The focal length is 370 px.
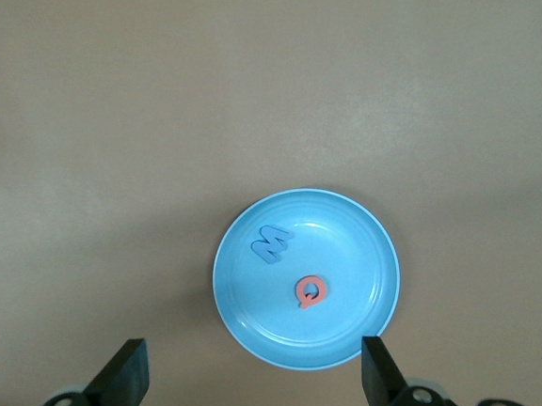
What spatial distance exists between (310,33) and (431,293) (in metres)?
0.315

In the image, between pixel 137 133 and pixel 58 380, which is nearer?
pixel 137 133

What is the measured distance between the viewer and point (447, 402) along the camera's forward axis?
101mm

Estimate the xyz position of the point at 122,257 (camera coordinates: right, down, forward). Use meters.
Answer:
(-0.169, 0.063, 0.418)

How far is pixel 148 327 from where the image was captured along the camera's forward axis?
0.422 metres

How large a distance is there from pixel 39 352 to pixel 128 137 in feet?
0.914

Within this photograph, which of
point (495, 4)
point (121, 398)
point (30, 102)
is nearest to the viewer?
point (121, 398)

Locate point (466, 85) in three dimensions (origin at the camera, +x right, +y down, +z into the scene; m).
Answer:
(0.208, -0.126, 0.383)

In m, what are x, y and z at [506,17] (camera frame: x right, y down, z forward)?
(0.246, -0.194, 0.375)

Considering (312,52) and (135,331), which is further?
(135,331)

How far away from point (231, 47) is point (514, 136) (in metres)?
0.319

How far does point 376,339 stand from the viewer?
0.140m

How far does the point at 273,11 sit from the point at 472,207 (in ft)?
0.990

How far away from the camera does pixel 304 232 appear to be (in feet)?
1.307

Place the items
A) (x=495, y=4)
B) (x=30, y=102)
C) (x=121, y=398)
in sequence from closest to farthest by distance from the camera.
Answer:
(x=121, y=398), (x=495, y=4), (x=30, y=102)

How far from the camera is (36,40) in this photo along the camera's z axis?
40.5 cm

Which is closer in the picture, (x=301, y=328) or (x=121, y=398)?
(x=121, y=398)

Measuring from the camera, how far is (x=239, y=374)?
421 mm

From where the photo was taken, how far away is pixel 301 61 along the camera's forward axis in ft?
1.281

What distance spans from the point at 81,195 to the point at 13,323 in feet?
0.584

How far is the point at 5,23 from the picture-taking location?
1.331 ft

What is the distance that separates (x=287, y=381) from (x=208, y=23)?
0.411m

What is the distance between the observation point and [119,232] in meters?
0.416
